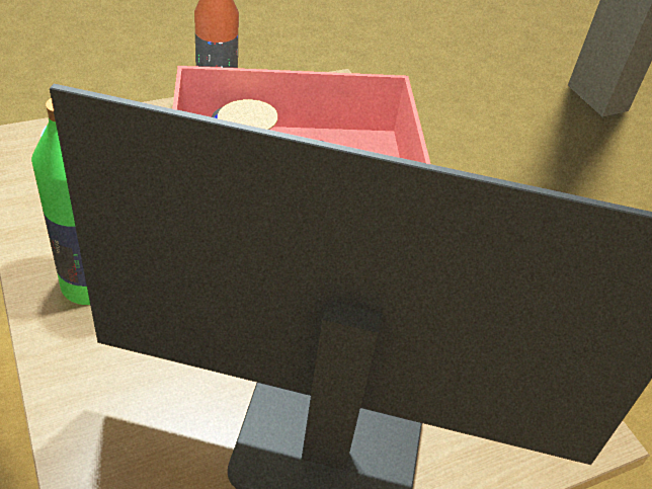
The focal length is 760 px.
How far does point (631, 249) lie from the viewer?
619mm

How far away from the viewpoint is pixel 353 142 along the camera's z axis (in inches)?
54.05

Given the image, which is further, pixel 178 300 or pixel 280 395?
pixel 280 395

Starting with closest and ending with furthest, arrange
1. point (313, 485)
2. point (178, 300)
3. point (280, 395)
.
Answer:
1. point (178, 300)
2. point (313, 485)
3. point (280, 395)

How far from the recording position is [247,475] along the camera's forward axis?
89.6cm

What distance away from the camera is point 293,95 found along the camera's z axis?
133.5cm

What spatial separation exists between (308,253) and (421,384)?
209mm

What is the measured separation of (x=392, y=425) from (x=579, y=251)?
0.419 meters

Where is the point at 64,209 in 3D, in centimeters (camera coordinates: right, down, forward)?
(-32.2, -4.4, 92.8)

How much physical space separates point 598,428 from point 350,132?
2.492ft

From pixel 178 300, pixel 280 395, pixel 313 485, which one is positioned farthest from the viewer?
pixel 280 395

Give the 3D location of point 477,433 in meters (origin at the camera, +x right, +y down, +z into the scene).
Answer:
(0.168, 0.211, 0.846)

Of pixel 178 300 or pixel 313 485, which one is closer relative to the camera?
pixel 178 300

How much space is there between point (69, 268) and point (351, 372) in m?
0.449

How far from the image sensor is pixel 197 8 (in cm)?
127.1

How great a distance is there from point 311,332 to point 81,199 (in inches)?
10.42

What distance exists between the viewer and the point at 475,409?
0.816 metres

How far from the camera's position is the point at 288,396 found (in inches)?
38.47

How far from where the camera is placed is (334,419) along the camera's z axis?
84.1cm

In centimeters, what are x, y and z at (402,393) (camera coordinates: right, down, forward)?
(8.3, 16.2, 82.4)

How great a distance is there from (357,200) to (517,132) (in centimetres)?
208.8

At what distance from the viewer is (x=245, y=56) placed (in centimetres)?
277.3
